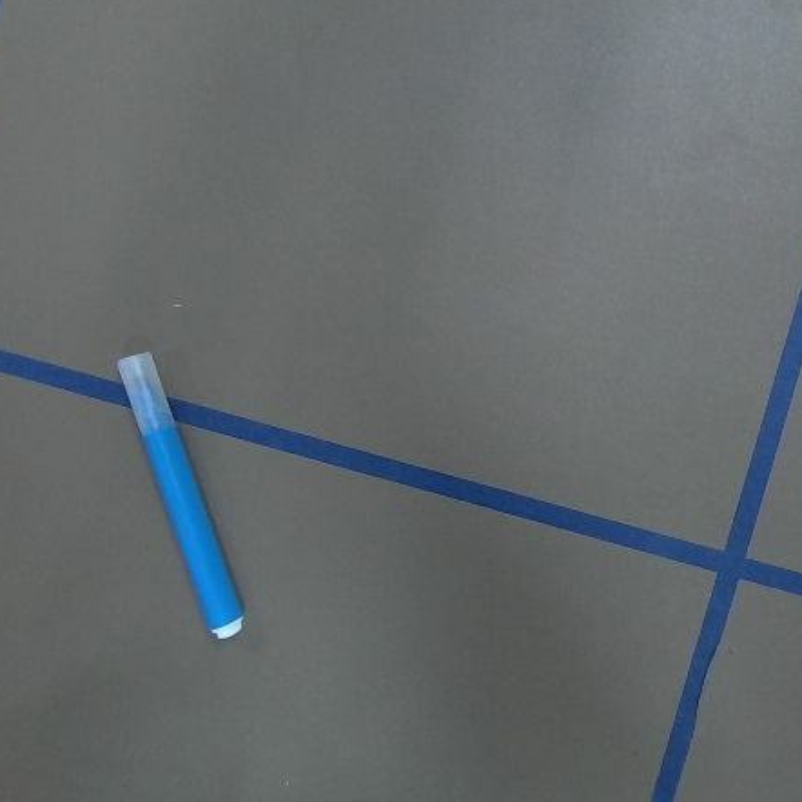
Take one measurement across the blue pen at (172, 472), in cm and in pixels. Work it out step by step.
Physical size ≈ 13.4 cm
Opposite edges: (131, 355), (231, 635)
Size in pixels = √((231 - 131)² + (635 - 355)²) = 297 px
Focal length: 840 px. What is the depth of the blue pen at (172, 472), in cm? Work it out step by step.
Distance = focal length × physical size / size in pixels = 840 × 13.4 / 297 = 37.9 cm
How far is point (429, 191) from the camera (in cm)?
38.2
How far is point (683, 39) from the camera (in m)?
0.38
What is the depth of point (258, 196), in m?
0.38
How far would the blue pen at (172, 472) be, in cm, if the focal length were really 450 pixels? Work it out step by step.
Distance = focal length × physical size / size in pixels = 450 × 13.4 / 297 = 20.3 cm
